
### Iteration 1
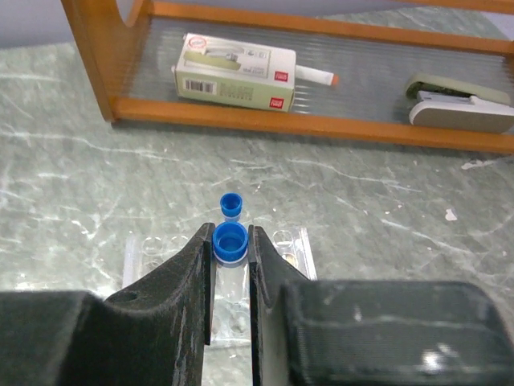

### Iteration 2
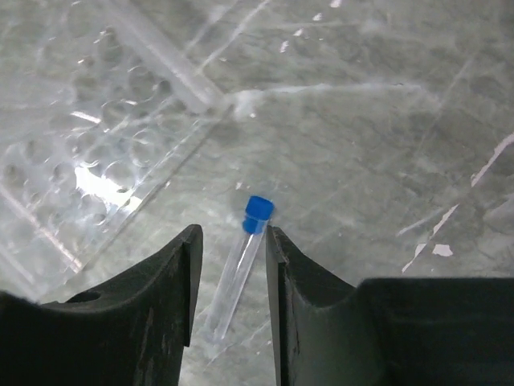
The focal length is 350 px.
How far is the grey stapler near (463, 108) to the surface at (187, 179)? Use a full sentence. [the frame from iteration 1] From the grey stapler near (463, 108) to the surface at (187, 179) it is 27.3 cm.
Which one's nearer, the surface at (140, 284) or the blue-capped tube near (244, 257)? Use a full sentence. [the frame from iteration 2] Between the surface at (140, 284) and the blue-capped tube near (244, 257), the lens is nearest to the surface at (140, 284).
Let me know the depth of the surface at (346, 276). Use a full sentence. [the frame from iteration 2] The distance between the lens and the surface at (346, 276) is 18.0 cm.
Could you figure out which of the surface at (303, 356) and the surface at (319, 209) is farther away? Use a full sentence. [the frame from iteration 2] Of the surface at (303, 356) and the surface at (319, 209), the more distant from the viewpoint is the surface at (319, 209).
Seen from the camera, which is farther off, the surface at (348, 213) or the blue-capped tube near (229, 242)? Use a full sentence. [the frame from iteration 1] Comparing the surface at (348, 213) with the blue-capped tube near (229, 242), the object at greater depth is the surface at (348, 213).
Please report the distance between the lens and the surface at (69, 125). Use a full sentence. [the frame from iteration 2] The range from the camera to the surface at (69, 125) is 18.4 cm.
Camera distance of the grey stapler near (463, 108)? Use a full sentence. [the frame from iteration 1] The estimated depth of the grey stapler near (463, 108) from the camera is 34.1 cm.
